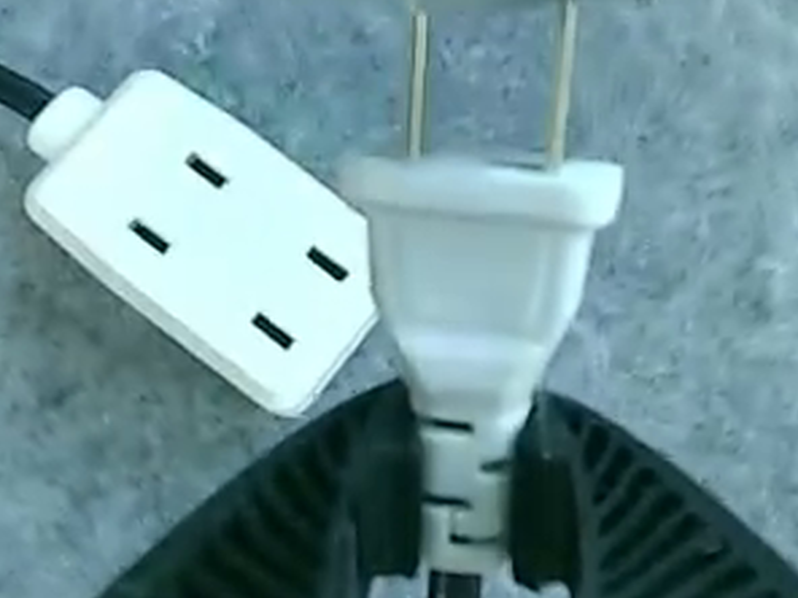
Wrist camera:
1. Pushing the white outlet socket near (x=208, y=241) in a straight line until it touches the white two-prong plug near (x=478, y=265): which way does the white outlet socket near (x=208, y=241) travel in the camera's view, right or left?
Right
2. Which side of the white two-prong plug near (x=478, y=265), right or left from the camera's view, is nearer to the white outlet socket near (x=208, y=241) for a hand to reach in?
Left
